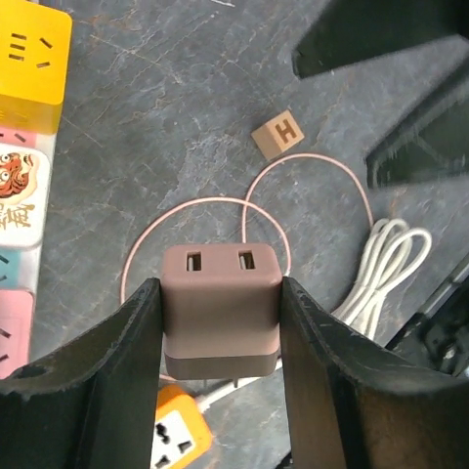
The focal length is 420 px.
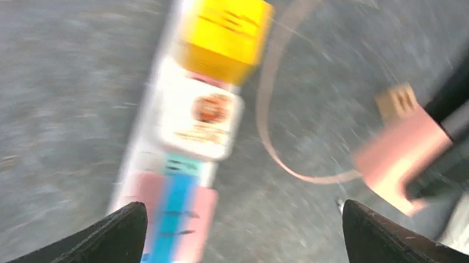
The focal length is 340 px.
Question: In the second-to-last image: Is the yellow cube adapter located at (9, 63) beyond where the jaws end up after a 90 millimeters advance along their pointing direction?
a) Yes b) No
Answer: a

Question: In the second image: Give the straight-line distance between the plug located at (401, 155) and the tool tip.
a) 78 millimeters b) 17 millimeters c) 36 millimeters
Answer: a

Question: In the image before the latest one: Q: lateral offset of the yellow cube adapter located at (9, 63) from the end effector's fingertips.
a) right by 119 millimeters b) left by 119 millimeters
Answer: b

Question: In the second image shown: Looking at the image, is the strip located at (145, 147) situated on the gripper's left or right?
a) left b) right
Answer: a

